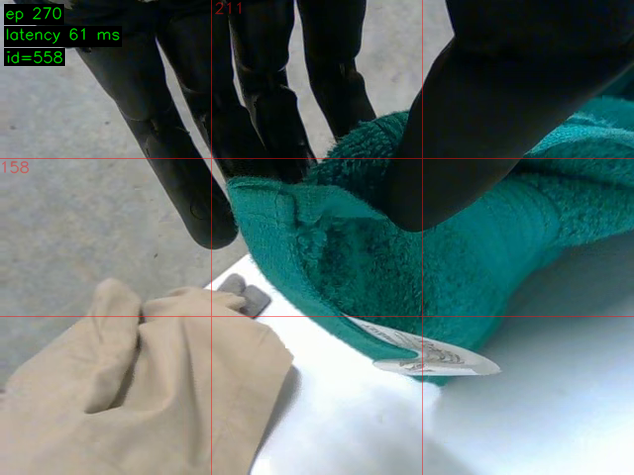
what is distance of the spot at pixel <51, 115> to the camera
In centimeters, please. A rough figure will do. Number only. 59
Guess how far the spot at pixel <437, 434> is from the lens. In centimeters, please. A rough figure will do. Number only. 24
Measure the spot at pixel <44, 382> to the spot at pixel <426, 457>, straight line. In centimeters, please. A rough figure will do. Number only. 29
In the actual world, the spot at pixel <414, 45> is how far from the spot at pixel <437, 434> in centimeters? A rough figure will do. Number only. 86
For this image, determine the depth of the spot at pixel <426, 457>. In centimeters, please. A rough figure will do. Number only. 23
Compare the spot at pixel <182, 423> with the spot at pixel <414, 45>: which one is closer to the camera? spot at pixel <182, 423>
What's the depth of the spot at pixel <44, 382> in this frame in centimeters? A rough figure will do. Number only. 30
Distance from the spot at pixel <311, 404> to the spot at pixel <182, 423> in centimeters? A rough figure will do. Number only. 10
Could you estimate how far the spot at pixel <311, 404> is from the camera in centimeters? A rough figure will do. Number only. 31
